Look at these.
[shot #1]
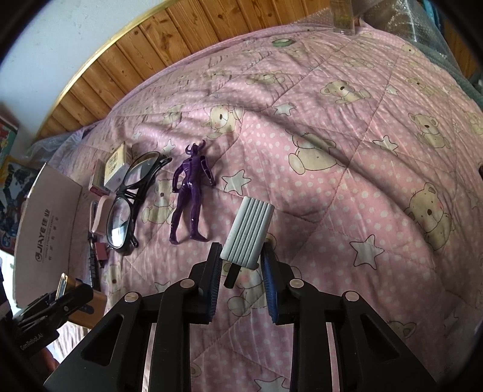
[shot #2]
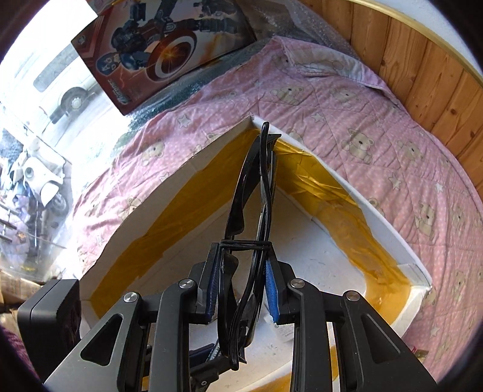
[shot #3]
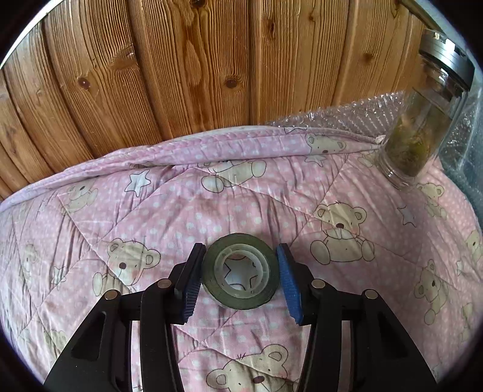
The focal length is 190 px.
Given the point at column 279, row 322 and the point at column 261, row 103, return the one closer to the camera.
The point at column 279, row 322.

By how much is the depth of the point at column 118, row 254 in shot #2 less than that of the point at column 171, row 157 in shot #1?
0.068 m.

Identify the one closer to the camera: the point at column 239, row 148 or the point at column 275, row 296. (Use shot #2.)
The point at column 275, row 296.

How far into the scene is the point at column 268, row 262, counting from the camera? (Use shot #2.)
Roughly 0.100 m.

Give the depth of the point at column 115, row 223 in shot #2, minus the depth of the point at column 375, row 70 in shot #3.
0.170 m.

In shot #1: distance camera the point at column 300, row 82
Roughly 0.218 m.

